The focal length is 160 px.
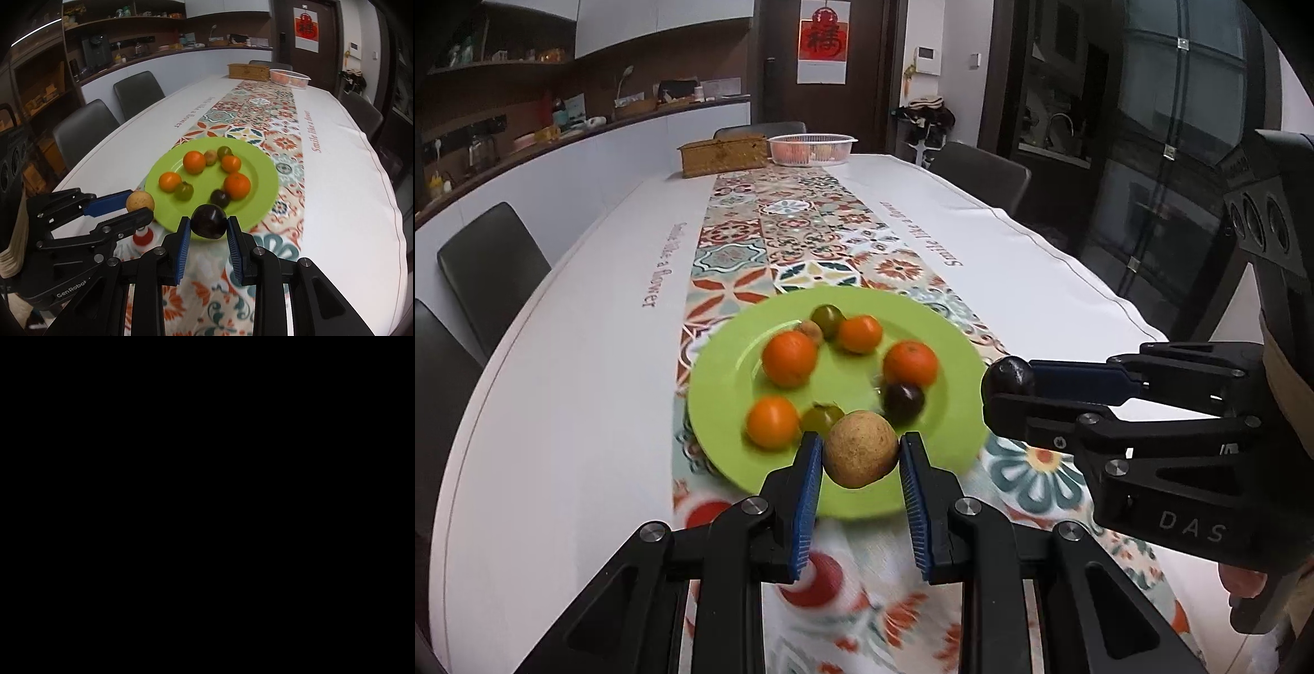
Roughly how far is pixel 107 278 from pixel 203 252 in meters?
0.151

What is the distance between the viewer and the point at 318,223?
0.632ft

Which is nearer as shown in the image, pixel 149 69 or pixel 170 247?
pixel 170 247

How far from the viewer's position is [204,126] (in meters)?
0.418

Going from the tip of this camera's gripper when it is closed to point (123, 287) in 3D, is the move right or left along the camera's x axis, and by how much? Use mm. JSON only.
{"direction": "left", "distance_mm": 43}

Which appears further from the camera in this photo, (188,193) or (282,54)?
(282,54)

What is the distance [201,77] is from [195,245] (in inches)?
82.30

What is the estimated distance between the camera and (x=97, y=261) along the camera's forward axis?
0.067 metres

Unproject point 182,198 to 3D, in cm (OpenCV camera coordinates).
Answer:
(-3.9, 3.1, 23.3)

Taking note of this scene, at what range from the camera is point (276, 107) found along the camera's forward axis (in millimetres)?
484

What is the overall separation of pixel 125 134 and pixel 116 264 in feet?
1.607

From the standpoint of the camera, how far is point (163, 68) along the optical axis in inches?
45.16

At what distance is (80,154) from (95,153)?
16.01 inches

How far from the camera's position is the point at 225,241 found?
19.7cm

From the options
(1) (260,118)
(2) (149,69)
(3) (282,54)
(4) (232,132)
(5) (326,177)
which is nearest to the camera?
(5) (326,177)

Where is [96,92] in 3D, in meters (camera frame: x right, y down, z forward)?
(-0.712, -0.543, 0.713)

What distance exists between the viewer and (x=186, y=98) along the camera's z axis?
24.91 inches

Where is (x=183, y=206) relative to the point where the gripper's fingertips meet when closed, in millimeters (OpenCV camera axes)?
(-39, 7, 105)

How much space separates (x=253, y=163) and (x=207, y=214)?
0.610 ft

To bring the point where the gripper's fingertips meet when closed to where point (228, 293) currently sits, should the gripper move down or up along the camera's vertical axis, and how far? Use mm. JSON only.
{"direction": "down", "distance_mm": 97}

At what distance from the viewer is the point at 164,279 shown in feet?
0.208

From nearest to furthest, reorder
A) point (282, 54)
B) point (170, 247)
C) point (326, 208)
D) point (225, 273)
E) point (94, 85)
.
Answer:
1. point (170, 247)
2. point (225, 273)
3. point (326, 208)
4. point (94, 85)
5. point (282, 54)

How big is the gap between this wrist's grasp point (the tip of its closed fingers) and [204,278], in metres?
0.091

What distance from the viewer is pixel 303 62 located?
4.758 feet

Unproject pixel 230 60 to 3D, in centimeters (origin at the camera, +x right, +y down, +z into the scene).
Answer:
(26.6, -140.0, 152.2)

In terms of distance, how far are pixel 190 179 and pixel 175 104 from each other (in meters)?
0.431
